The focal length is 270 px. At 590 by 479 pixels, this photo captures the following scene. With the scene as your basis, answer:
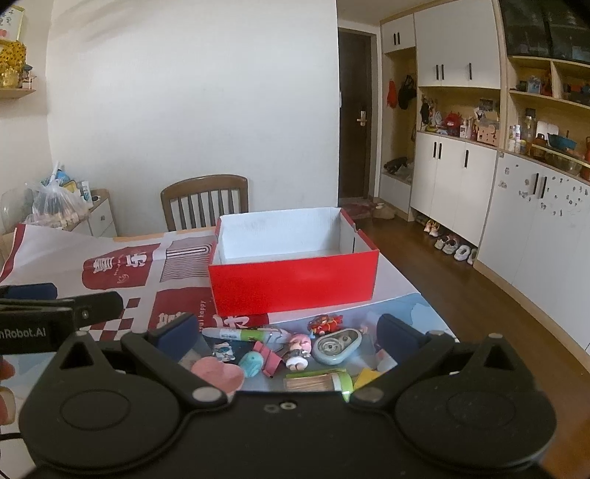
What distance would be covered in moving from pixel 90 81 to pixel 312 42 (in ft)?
3.889

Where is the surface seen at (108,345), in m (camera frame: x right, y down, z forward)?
(-0.060, 0.031, 0.073)

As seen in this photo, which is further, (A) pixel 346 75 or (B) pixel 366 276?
(A) pixel 346 75

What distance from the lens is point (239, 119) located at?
4.084 feet

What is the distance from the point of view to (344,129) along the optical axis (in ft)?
9.527

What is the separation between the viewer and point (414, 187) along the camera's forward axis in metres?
2.532

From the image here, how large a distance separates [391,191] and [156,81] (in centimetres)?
264.9

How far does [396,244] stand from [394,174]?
3.242 ft

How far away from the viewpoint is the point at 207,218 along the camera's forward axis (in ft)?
4.650

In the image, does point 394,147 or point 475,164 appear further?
point 394,147

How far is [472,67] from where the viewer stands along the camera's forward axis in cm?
138.3

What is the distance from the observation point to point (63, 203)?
0.811 meters

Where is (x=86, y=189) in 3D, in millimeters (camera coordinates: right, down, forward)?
(-966, -300, 1024)

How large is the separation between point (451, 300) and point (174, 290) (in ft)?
5.663

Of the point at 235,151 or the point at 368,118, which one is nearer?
the point at 235,151

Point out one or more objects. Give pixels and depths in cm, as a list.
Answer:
- red box (293, 286): 43.9 cm
- table (413, 300): 47.8 cm

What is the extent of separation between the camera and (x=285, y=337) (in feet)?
1.296

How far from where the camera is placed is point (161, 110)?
44.11 inches
